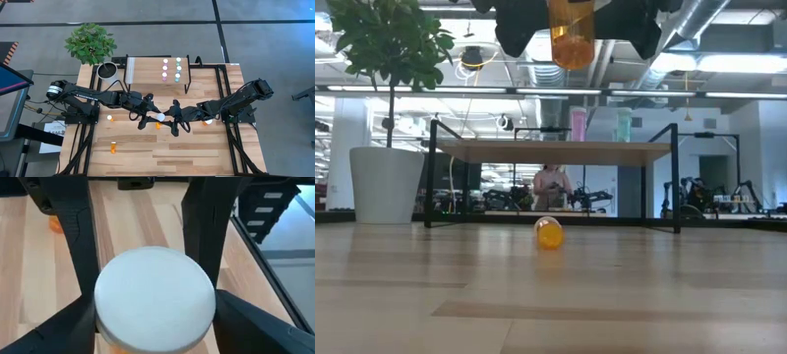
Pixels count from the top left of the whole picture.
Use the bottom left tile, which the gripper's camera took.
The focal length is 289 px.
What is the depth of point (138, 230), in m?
0.47
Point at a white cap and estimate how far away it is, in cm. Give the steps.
Pixel: (155, 301)
Endpoints: (94, 302), (214, 302)
Size in pixels = 214 - 94 = 120 px
Actual size ≈ 4.0 cm
Distance = focal length × actual size / size in pixels = 289 × 4.0 / 120 = 9.6 cm
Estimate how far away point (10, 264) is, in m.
0.39
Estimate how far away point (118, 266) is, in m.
0.10
